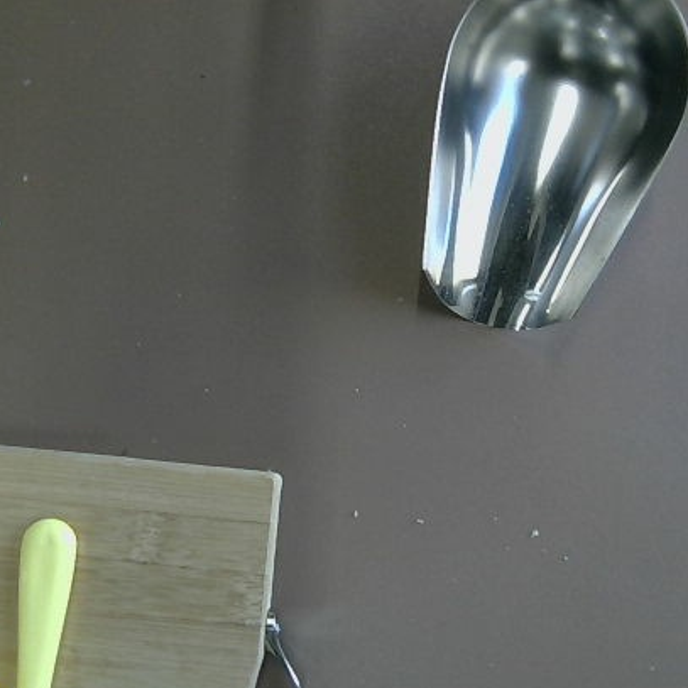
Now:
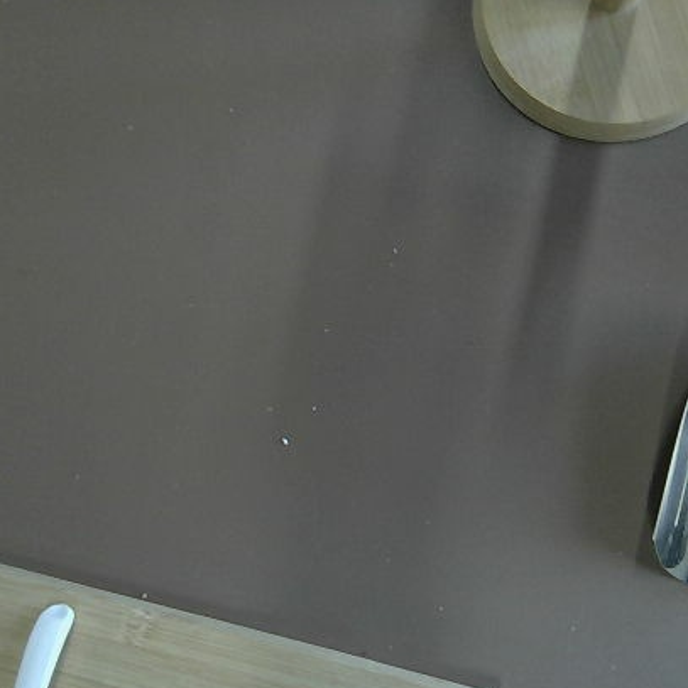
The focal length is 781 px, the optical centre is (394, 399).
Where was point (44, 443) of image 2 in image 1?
out of view
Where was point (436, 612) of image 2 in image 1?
[201, 395]
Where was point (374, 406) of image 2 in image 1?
[96, 167]
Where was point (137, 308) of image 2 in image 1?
out of view
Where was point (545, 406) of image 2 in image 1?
[296, 143]
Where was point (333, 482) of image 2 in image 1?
[61, 263]
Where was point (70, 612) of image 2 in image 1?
out of view
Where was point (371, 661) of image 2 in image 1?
[131, 459]
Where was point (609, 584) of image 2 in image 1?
[389, 335]
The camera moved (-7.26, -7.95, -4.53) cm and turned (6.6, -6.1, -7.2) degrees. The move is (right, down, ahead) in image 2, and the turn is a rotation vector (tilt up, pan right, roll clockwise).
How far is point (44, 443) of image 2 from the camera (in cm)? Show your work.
Same point in image 1: out of view, so can't triangulate
Depth by eye ~ 43.2 cm
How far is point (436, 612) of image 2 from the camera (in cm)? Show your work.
Same point in image 1: (201, 395)
Lens distortion: small
Without the rotation = (201, 395) rotated by (-6.6, 6.1, 7.2) degrees = (283, 466)
Shift in x = 283 - 436 = -153 px
Pixels from centre = 283 - 394 = -111 px
Depth = (focal length * move right - pixels from centre * move ahead) / shift = (781 * (-7.26) - (-111) * (-4.53)) / (-153) = (-5670.06 - 502.83) / (-153) = -6172.89 / (-153) = 40.3 cm
